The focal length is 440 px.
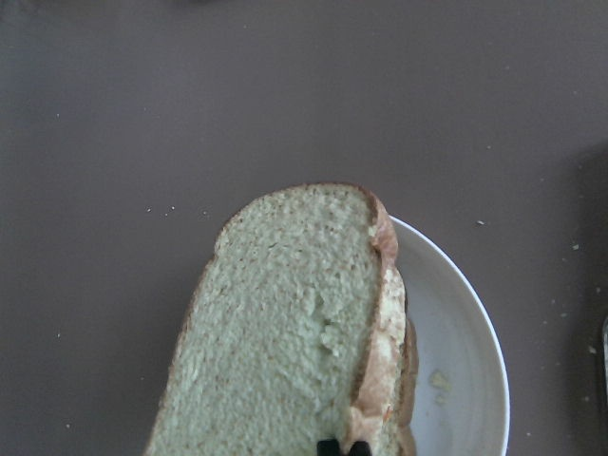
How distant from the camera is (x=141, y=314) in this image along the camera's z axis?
34.7 cm

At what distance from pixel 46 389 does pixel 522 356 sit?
0.387m

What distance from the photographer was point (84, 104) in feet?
1.412

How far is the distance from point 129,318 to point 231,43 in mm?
234

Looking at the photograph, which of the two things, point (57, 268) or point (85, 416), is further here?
point (57, 268)

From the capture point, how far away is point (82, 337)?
377 mm

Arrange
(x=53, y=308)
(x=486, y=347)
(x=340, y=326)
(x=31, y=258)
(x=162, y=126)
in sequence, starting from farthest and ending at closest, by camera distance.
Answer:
(x=31, y=258)
(x=53, y=308)
(x=162, y=126)
(x=486, y=347)
(x=340, y=326)

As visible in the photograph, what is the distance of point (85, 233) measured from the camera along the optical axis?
1.302 feet

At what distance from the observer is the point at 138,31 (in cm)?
40.8

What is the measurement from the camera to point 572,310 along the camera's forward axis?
0.688 feet

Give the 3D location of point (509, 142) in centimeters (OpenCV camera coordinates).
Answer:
(11.0, -4.5, 23.6)

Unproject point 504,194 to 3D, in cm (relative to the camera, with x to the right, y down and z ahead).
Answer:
(10.6, -1.7, 23.3)

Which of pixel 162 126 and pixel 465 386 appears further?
pixel 162 126

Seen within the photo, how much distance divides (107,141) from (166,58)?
0.093 m

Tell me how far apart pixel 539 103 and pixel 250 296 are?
182 millimetres

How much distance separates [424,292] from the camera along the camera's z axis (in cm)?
23.5

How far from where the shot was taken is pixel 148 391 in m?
0.331

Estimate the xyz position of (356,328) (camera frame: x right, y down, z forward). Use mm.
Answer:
(18, 35, 153)

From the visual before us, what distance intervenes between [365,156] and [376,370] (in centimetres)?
15.8

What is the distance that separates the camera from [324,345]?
155mm

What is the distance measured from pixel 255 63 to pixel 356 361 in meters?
0.255

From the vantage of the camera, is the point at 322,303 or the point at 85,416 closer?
the point at 322,303

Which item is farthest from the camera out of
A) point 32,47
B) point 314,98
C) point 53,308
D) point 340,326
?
point 32,47
